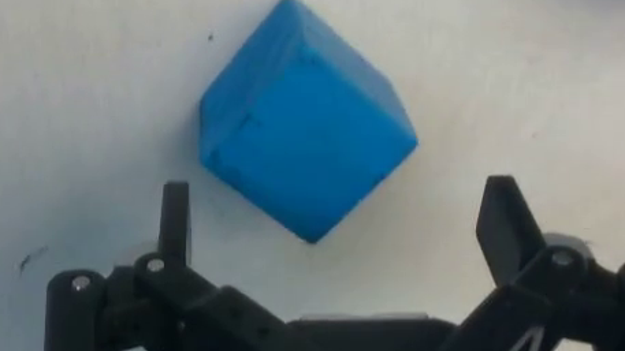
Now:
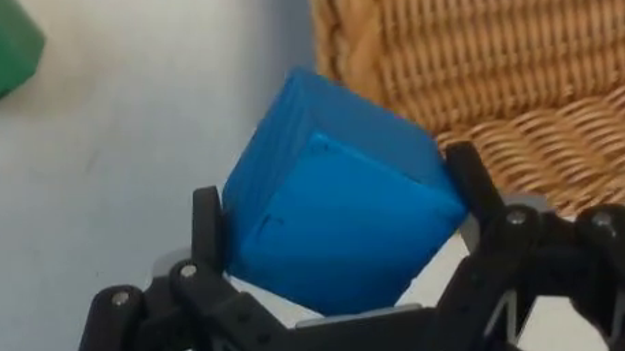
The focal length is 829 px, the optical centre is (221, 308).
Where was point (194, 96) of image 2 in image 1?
out of view
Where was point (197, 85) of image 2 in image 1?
out of view
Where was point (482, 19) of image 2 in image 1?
out of view
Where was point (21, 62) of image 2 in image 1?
out of view
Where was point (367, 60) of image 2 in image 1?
out of view
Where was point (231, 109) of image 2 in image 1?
out of view
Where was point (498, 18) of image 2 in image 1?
out of view
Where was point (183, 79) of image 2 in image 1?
out of view
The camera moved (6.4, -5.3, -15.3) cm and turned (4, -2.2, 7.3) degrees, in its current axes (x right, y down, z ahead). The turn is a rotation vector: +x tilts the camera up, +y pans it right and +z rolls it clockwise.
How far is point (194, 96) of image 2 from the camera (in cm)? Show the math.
In image 1: out of view, so can't triangulate
Depth by eye ≈ 39.5 cm
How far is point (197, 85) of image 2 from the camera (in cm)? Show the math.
In image 1: out of view, so can't triangulate
Depth by eye ≈ 39.2 cm
